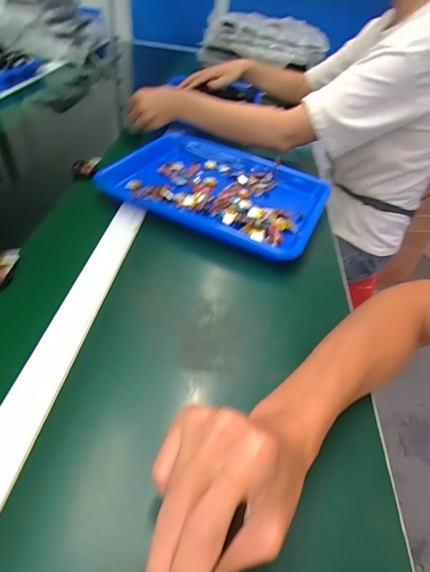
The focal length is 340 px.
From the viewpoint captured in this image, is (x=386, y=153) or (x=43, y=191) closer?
(x=386, y=153)

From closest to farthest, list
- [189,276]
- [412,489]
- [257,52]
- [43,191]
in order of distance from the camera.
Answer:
[189,276], [412,489], [257,52], [43,191]

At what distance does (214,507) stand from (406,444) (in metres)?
1.079

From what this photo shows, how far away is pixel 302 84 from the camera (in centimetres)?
94.9

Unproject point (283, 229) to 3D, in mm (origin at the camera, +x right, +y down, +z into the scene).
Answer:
(103, -85, 512)

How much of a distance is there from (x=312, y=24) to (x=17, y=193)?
5.628 feet

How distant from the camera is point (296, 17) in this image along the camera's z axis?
1179 millimetres

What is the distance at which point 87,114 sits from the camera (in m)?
1.506

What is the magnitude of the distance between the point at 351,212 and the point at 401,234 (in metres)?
0.145

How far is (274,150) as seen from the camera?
0.720m

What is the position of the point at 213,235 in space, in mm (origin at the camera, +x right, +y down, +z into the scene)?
(-2, -71, 490)

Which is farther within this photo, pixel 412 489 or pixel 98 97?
pixel 98 97

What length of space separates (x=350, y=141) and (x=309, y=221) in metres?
0.243

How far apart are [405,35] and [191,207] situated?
0.456 meters

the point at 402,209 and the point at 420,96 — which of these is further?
the point at 402,209

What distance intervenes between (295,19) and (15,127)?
1557 mm

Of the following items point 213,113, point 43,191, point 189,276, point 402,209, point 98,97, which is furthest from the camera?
point 43,191

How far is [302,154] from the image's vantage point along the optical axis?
2.355ft

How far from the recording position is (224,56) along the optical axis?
1.110 metres

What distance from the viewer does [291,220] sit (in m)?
0.530

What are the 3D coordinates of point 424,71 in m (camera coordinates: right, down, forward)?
(0.361, -0.371, 0.592)

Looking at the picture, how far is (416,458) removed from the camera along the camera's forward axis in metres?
0.989

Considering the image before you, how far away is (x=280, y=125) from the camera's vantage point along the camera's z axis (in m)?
0.664
